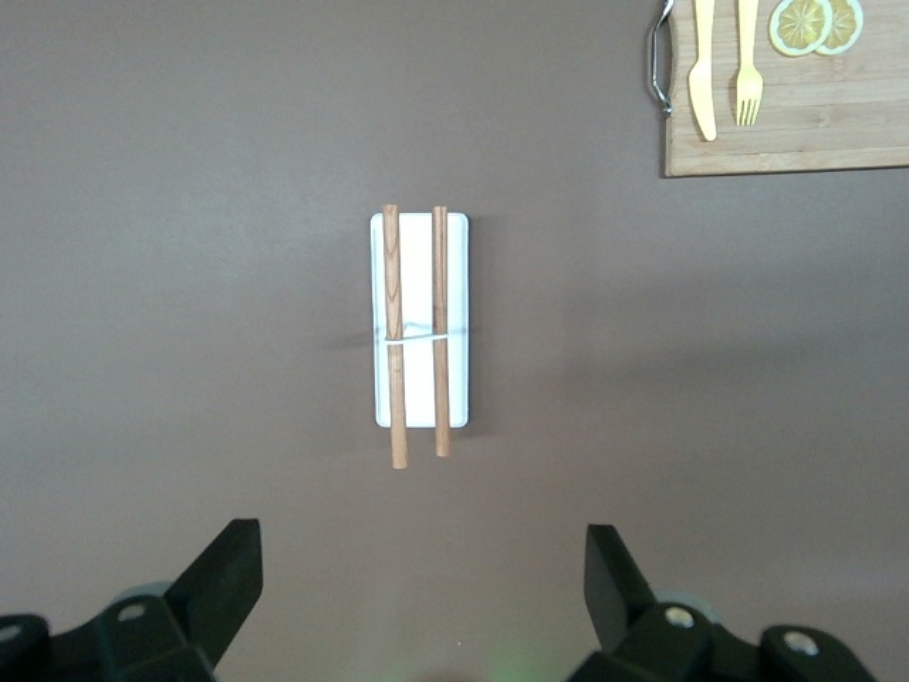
Q: Locate a white tray with one point.
A: [421, 320]
